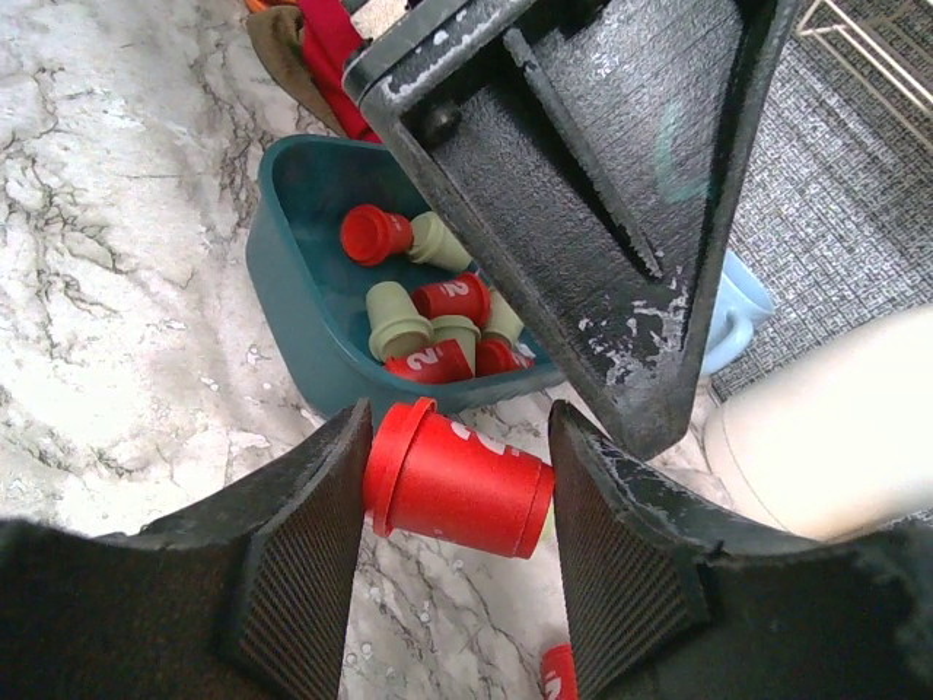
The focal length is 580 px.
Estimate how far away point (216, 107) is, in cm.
37.9
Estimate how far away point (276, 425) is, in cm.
27.3
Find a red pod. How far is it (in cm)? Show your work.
Pixel: (445, 481)
Endpoints: (369, 458), (548, 503)
Size in pixels = √((548 − 369)² + (503 − 458)²) = 185 px
Physical size ≈ 4.1 cm
Depth = focal length × physical size ÷ size in pixels = 580 × 4.1 ÷ 185 = 12.9 cm
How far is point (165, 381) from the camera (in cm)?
25.4
